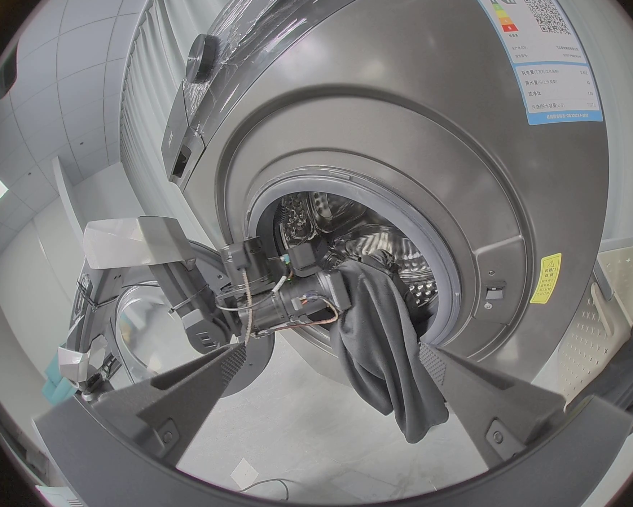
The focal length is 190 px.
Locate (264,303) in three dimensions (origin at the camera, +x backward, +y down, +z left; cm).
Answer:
(-23.8, 6.5, 6.9)

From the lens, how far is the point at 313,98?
0.402 feet

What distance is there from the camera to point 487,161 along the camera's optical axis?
8.4cm

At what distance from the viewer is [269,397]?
63.0cm

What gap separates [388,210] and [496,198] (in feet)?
0.277

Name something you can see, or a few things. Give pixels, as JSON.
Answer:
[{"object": "basket", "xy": [624, 277]}]

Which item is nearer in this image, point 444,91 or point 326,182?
point 444,91

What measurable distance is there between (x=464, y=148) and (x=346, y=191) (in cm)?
9.9

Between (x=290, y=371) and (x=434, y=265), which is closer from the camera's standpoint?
(x=434, y=265)

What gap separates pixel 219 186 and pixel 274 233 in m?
0.128

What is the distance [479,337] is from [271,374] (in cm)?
81.2

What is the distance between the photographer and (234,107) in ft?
0.514

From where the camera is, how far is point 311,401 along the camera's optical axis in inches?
21.87

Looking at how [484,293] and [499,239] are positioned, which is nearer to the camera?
[499,239]

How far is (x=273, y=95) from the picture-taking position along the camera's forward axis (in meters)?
0.133

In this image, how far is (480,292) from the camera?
14.1 centimetres

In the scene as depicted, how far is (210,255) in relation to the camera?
34.1 centimetres

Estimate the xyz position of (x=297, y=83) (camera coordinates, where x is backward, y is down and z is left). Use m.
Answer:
(-0.117, -0.135, 0.017)
